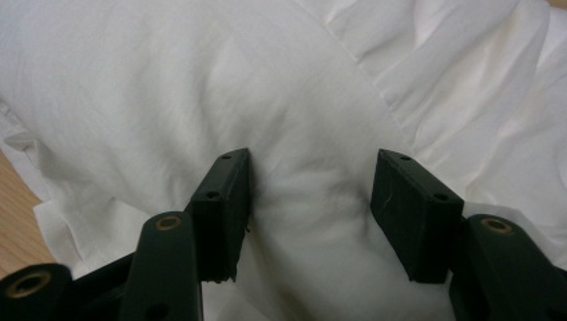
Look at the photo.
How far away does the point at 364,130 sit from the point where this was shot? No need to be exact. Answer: 13 centimeters
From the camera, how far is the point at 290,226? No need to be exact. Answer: 11 centimeters
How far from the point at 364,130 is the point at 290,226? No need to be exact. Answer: 5 centimeters
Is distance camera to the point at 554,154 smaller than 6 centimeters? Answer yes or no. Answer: No
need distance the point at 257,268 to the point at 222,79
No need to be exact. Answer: 9 centimeters
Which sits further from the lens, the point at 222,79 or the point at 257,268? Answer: The point at 222,79
